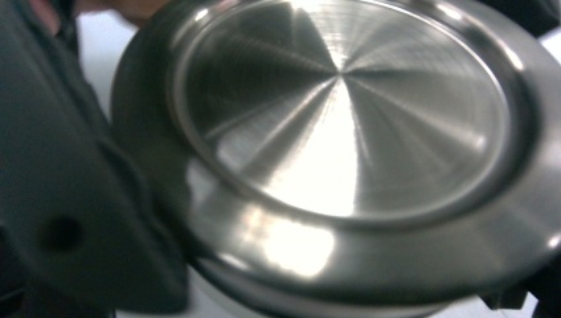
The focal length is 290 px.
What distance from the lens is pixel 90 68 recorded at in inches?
11.07

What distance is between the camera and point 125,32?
0.308m

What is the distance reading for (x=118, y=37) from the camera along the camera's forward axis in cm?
30.3
